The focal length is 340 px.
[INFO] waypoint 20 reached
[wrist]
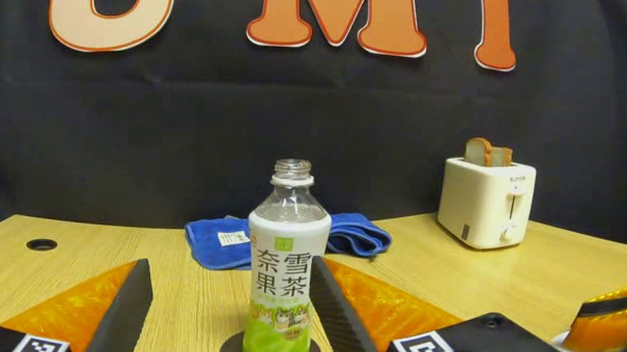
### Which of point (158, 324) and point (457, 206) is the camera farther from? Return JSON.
{"answer": "point (457, 206)"}

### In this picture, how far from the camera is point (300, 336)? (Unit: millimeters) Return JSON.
{"answer_mm": 237}

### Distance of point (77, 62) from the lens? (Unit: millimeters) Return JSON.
{"answer_mm": 439}

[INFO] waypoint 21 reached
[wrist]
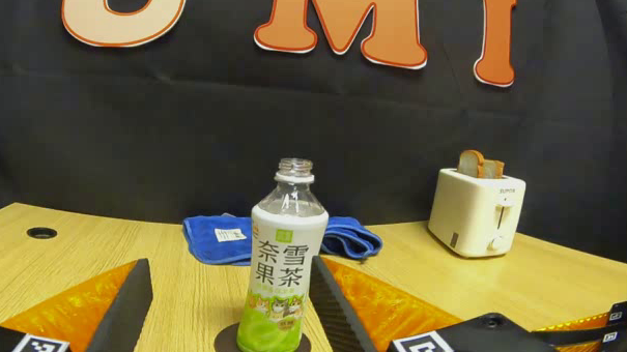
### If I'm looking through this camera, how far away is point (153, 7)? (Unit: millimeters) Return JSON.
{"answer_mm": 473}

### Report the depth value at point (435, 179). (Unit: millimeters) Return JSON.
{"answer_mm": 747}

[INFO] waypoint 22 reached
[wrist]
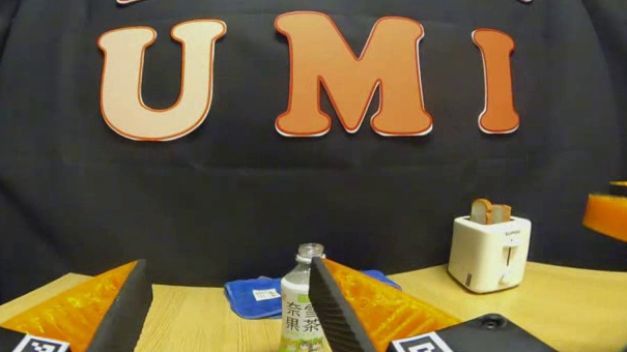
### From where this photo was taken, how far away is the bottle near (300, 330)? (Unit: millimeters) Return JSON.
{"answer_mm": 309}

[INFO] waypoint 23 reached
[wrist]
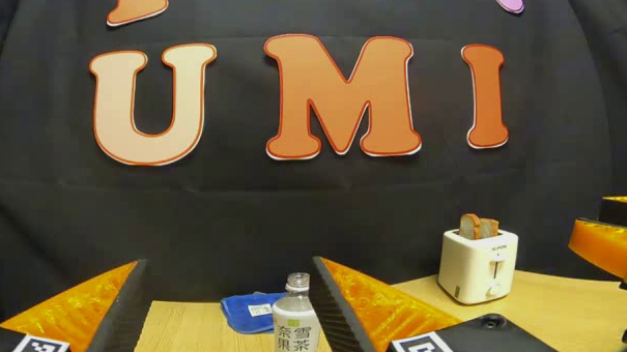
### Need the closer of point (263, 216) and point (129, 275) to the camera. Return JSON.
{"answer": "point (129, 275)"}

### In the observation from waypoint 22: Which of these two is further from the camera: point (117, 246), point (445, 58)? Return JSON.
{"answer": "point (445, 58)"}

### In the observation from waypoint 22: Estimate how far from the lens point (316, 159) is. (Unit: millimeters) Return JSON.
{"answer_mm": 690}

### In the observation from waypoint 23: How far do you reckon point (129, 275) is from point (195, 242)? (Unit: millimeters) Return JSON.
{"answer_mm": 585}

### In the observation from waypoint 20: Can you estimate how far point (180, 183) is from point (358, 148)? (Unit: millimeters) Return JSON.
{"answer_mm": 345}

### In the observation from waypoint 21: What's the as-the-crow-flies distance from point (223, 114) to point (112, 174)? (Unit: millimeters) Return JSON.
{"answer_mm": 248}

